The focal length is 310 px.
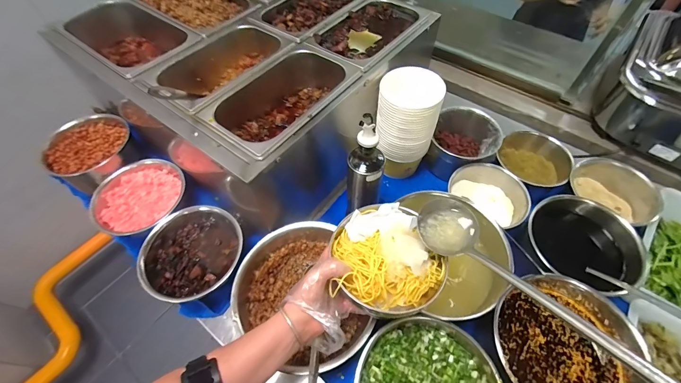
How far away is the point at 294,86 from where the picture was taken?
0.641 metres

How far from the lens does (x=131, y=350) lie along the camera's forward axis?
45.43 inches

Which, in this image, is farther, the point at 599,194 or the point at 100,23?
the point at 100,23

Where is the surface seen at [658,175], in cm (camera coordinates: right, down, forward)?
(73.3, -3.7, 70.4)

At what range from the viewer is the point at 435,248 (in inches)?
15.32

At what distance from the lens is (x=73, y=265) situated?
114.2 cm

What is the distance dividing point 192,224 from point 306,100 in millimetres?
342

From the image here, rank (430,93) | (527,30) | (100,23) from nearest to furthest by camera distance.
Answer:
(430,93) → (100,23) → (527,30)

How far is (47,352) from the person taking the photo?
1.021 m

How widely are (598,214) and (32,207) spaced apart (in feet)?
5.073

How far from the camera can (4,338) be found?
3.104ft

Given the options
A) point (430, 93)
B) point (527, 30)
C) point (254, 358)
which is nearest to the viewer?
point (254, 358)

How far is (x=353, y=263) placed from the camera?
1.314ft

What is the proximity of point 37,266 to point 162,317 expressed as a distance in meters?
0.548

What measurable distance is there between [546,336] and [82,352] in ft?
4.793

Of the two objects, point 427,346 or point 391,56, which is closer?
point 427,346

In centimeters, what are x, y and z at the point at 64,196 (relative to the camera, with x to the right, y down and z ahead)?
(-97.9, 1.8, 108.3)

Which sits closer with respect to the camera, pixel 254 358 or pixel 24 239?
pixel 254 358

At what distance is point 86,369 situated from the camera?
1122mm

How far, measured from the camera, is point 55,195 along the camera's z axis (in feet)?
3.455

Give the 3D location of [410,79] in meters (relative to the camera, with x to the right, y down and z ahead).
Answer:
(0.130, -0.208, 0.567)

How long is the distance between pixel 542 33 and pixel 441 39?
314 mm

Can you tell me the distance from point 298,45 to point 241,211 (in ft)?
1.168
